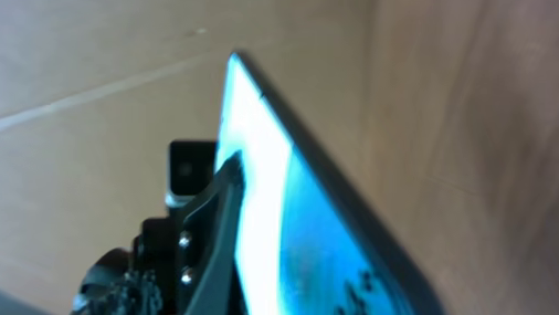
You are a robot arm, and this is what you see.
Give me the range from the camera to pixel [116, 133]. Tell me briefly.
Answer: Pixel [116, 133] lies at roughly 19.1 inches from the camera.
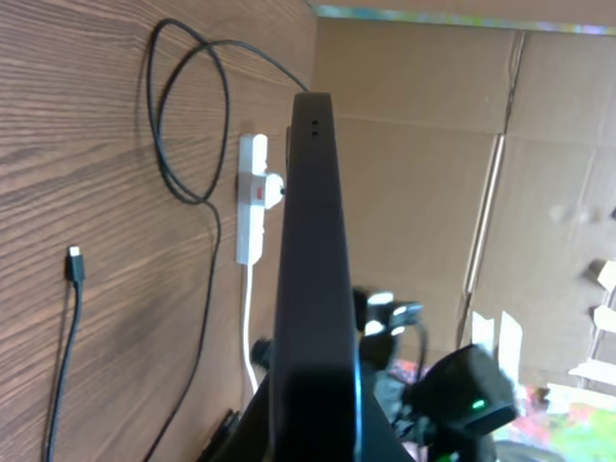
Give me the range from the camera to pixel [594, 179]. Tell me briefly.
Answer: Pixel [594, 179] lies at roughly 34.8 inches from the camera.
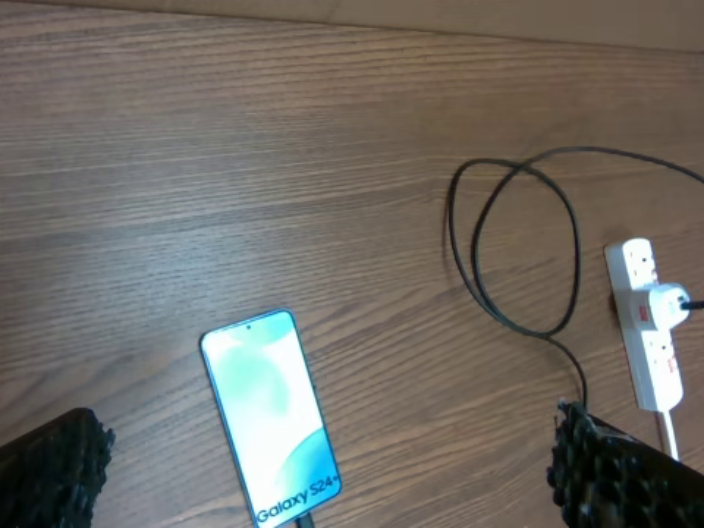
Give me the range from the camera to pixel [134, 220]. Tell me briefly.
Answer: Pixel [134, 220] lies at roughly 13.5 inches from the camera.
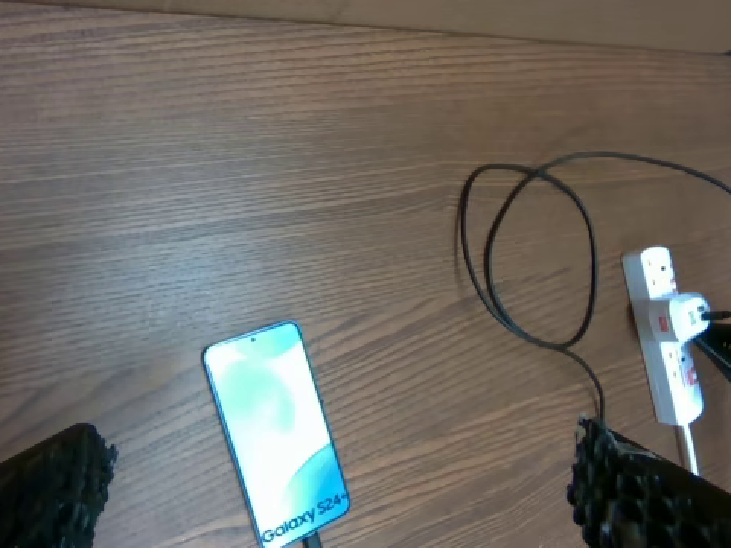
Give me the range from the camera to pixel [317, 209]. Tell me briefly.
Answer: Pixel [317, 209] lies at roughly 16.2 inches from the camera.
